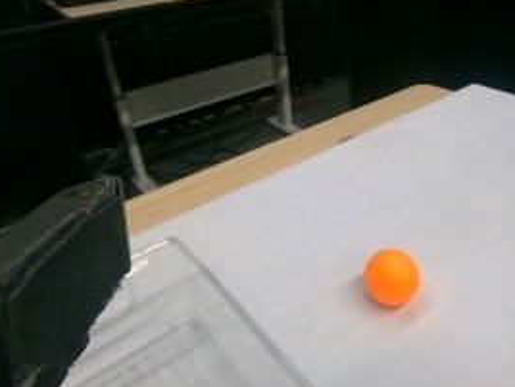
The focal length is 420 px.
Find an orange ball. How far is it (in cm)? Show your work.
Location: (391, 268)
Edge pixels: (368, 265), (416, 290)
Size in pixels = sqrt((416 - 368)**2 + (290 - 265)**2) = 54 px
Actual size ~ 3.8 cm
Depth = focal length * actual size / size in pixels = 420 * 3.8 / 54 = 29.6 cm
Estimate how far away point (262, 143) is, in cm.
197.5
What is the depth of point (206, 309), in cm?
28.2
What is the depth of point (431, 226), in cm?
38.8
